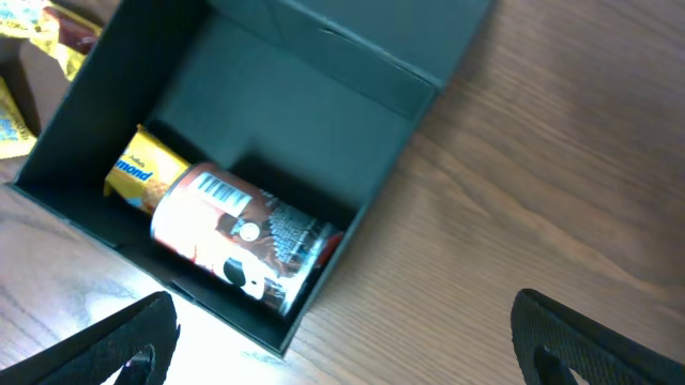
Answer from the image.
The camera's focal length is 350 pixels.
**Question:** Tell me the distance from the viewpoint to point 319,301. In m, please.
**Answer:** 0.274 m or so.

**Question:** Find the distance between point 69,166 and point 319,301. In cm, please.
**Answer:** Best guess: 20.4 cm.

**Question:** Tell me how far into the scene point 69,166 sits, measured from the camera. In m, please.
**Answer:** 0.239 m from the camera.

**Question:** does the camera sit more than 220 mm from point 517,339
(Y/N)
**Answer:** N

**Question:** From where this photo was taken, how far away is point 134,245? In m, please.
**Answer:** Approximately 0.219 m.

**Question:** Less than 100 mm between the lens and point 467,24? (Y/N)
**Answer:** N

